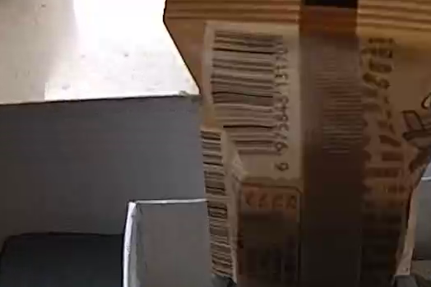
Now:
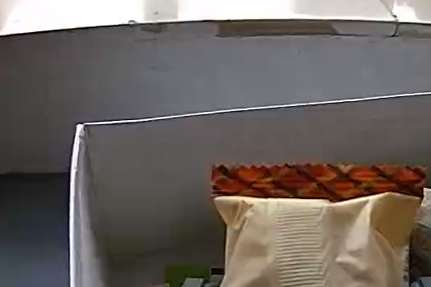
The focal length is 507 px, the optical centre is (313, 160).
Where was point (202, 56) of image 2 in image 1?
hidden
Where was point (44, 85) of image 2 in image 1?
[93, 149]
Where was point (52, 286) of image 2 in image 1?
out of view
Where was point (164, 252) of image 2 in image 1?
out of view
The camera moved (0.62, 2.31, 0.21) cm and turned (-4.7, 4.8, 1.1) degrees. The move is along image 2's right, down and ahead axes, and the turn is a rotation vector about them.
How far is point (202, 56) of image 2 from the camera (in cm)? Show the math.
Same point in image 1: hidden, so can't triangulate
Depth by eye ~ 36.3 cm
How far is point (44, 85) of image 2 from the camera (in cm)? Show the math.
Same point in image 1: (93, 149)
Lens distortion: too large to triangulate
Depth by eye ~ 33.8 cm
